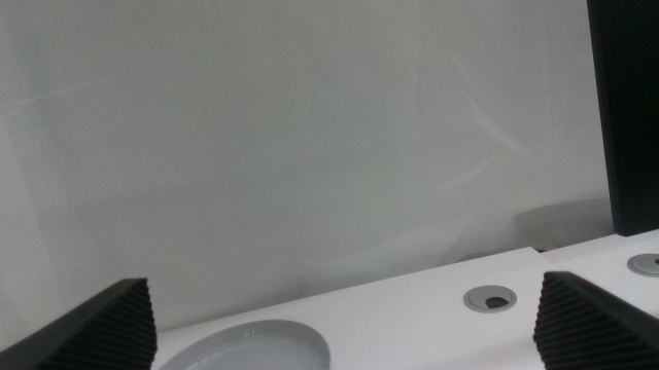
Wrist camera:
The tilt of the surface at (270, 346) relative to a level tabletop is 5°.
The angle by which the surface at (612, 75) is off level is 87°.
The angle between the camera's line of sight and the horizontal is 11°.
